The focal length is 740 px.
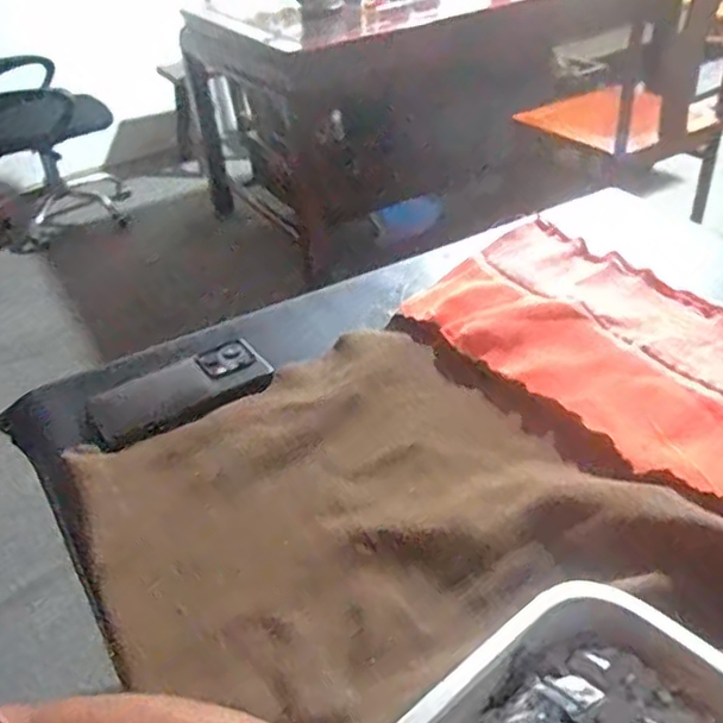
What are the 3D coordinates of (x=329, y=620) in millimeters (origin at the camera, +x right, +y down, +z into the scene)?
(-21, 171, 487)

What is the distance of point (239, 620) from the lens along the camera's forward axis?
0.489 m

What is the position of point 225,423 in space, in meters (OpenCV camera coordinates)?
(-0.117, 0.053, 0.632)

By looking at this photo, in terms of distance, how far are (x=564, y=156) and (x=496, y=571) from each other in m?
1.955

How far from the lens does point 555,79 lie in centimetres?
220.5

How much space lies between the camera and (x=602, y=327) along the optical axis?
704 mm

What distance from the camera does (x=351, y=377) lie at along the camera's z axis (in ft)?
2.174

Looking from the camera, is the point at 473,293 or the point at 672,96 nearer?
the point at 473,293

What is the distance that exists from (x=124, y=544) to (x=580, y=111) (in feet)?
5.618

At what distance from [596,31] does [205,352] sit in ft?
6.086

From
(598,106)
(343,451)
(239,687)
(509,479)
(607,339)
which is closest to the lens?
(239,687)

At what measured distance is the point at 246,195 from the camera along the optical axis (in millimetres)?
2506

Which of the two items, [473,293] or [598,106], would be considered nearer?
[473,293]

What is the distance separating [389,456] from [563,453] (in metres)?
0.136

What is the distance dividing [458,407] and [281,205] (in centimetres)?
190.3

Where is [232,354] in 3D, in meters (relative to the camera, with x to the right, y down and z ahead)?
(-0.123, -0.006, 0.706)

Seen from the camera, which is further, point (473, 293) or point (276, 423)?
point (473, 293)

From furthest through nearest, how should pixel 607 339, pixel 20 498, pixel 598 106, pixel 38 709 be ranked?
pixel 598 106 → pixel 20 498 → pixel 607 339 → pixel 38 709

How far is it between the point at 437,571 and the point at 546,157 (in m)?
1.978

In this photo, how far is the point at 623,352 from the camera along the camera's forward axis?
0.671 meters

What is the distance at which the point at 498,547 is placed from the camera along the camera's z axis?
504 millimetres

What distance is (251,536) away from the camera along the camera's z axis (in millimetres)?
543

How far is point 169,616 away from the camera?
49.2cm
